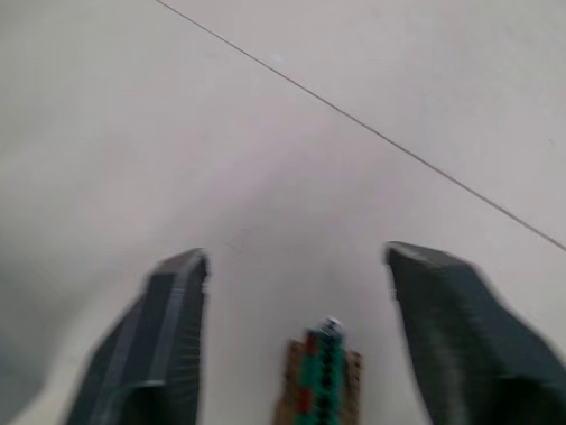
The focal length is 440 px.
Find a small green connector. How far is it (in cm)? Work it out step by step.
Position in the image: (318, 410)
Edges: (299, 399), (341, 404)
Span in the image = √((341 - 299)² + (404 - 399)²) = 42 px
Real span ≈ 1.4 cm
Distance = focal length × real span / span in the image = 440 × 1.4 / 42 = 14.7 cm
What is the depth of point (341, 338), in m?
0.157
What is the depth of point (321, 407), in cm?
14.3
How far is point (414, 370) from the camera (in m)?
0.088
